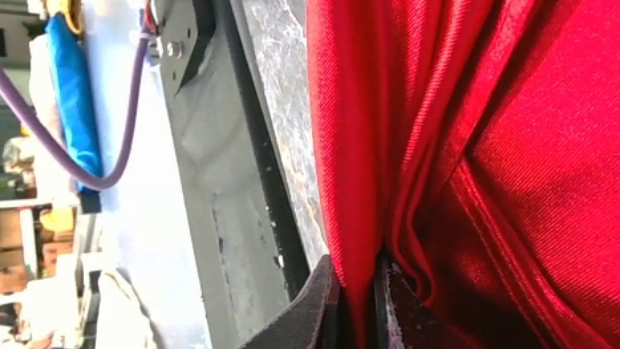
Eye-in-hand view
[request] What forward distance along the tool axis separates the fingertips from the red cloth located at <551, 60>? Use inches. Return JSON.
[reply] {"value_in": 0.4}
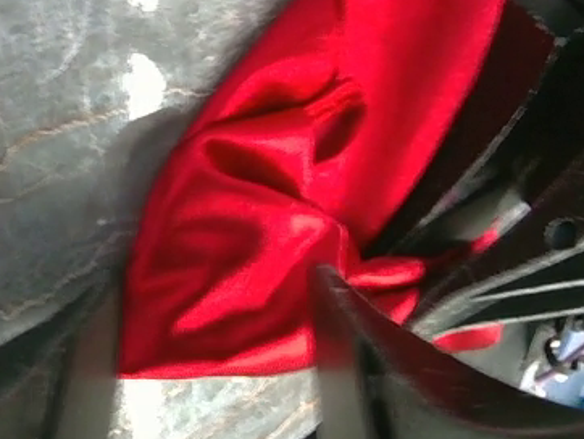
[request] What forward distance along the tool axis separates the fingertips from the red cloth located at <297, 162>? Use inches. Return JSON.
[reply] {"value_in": 1.0}
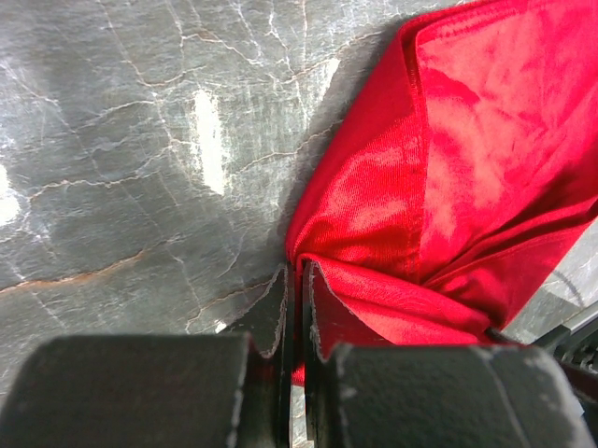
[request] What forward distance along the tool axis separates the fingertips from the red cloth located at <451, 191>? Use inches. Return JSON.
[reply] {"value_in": 2.1}
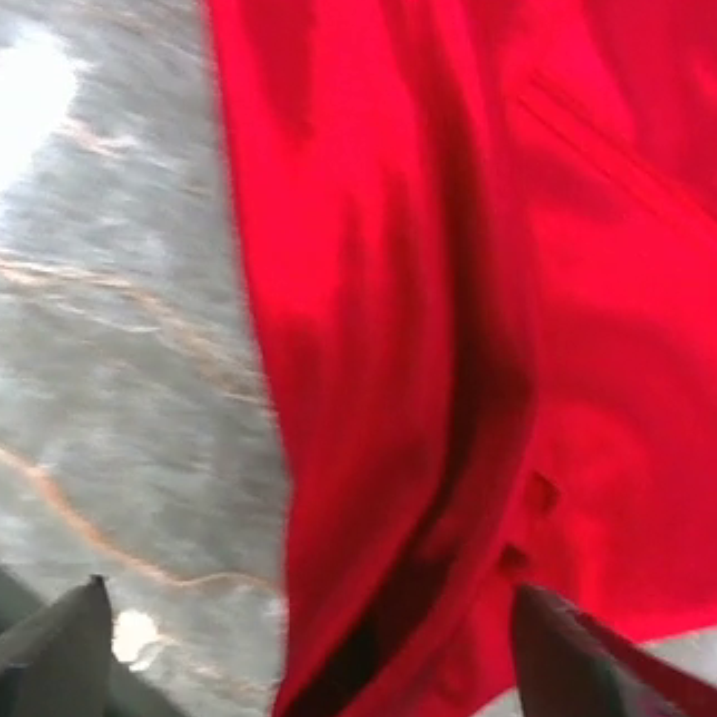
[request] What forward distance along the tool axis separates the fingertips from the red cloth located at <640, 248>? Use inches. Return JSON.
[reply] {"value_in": 2.9}
